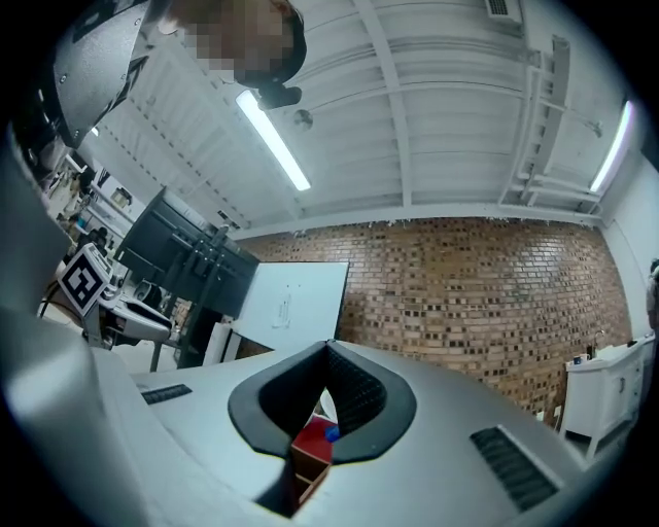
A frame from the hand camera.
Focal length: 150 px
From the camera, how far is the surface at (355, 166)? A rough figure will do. 194 cm.
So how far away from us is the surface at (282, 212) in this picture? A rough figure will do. 309 cm.
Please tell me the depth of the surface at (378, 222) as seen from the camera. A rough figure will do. 209 cm.
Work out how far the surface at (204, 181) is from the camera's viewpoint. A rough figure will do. 232 cm.
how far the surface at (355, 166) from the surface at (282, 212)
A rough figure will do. 178 cm.
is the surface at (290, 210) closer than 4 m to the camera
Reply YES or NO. YES.
